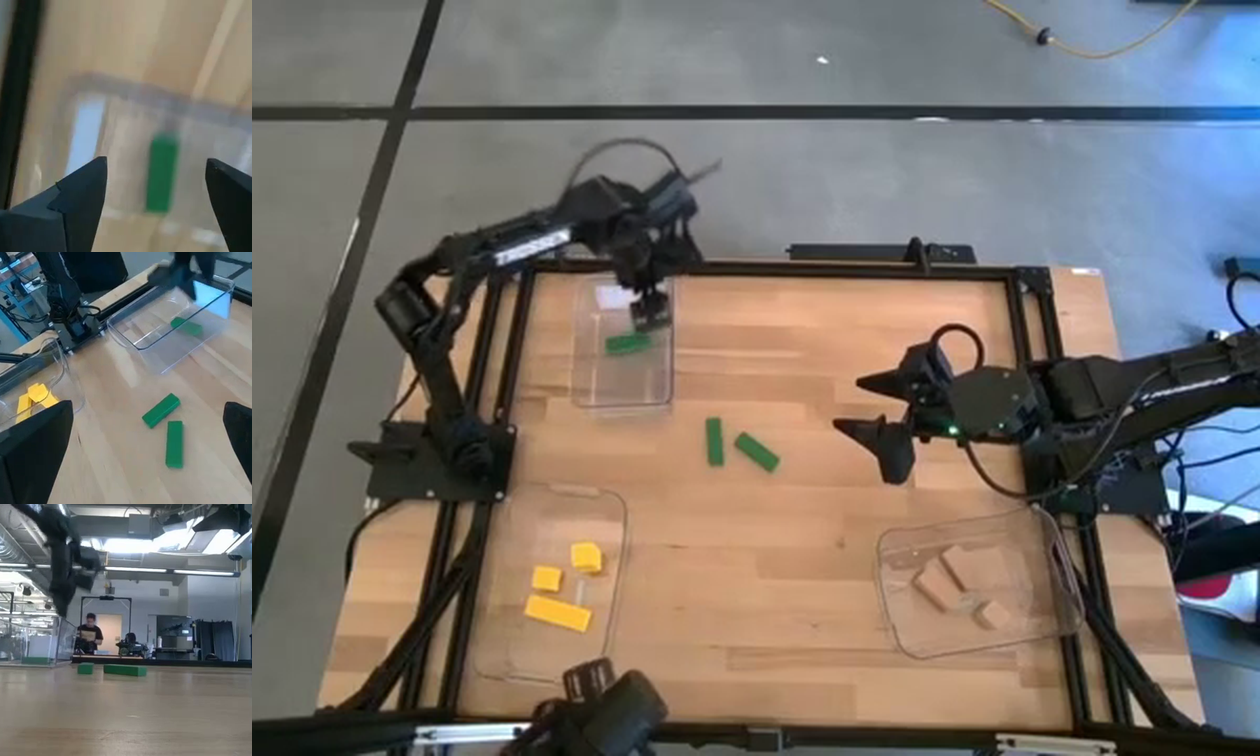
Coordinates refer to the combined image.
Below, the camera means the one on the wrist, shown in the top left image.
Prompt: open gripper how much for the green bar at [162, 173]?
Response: 1.1 inches

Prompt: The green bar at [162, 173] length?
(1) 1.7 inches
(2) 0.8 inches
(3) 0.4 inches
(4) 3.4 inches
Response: (4)

